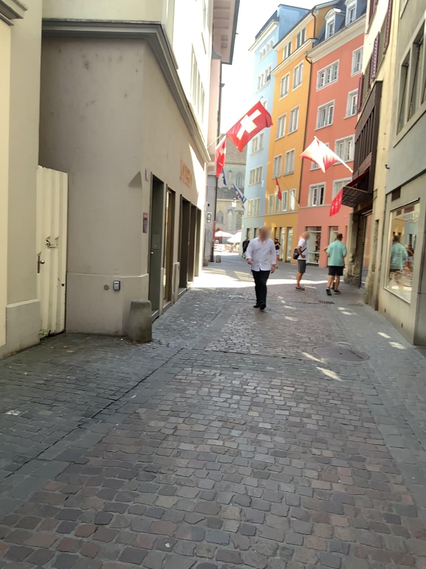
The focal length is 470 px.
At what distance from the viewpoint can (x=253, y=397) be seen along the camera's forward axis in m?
4.30

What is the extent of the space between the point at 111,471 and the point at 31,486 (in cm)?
44

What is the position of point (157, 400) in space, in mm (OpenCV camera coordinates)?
(-489, 1016, 4125)

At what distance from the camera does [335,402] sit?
432cm

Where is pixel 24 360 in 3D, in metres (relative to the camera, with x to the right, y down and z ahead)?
(-1.96, 0.80, 4.92)

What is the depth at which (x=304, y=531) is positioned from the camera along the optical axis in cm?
235

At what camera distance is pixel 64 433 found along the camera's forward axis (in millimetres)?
3350

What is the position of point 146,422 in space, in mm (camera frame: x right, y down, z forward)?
(-512, 1056, 3605)

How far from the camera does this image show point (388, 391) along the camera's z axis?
189 inches

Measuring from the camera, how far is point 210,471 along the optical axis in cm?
287

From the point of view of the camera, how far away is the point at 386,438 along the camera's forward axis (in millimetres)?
3602

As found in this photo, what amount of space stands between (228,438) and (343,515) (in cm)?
106

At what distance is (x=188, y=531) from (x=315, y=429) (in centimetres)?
165

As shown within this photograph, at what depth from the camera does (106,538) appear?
221cm

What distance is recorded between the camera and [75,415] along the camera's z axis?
368 centimetres
